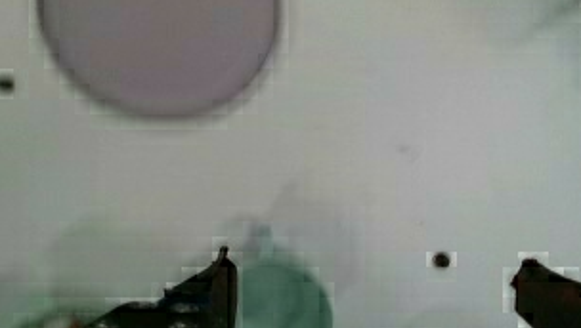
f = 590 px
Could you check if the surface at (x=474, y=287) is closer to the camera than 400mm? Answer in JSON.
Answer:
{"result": false}
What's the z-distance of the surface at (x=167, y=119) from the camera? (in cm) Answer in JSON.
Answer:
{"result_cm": 59.0}
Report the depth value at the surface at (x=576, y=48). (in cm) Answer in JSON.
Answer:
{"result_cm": 61.9}
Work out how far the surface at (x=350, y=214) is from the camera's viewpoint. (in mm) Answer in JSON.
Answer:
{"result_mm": 602}
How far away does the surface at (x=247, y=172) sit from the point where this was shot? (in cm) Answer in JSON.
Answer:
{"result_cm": 59.6}
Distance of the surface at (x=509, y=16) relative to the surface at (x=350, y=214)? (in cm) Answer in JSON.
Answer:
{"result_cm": 26.0}
